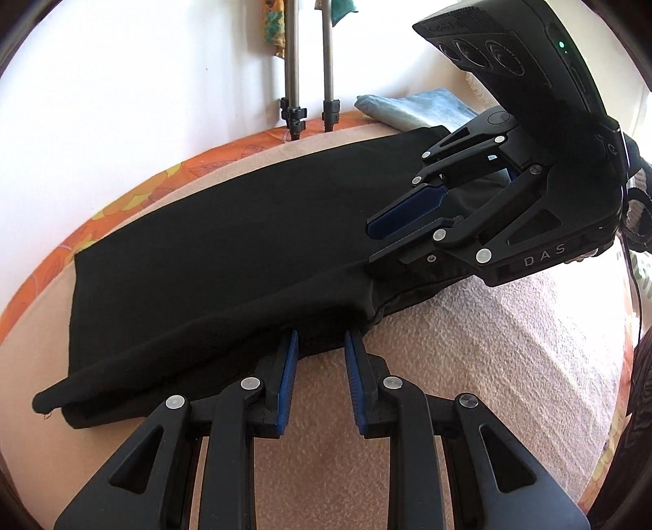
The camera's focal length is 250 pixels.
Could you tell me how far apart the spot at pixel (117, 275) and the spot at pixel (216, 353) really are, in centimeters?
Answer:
12.4
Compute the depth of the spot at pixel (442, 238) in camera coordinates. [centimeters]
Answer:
9.0
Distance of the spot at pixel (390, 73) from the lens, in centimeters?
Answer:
34.6
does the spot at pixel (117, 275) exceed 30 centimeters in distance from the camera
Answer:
nope
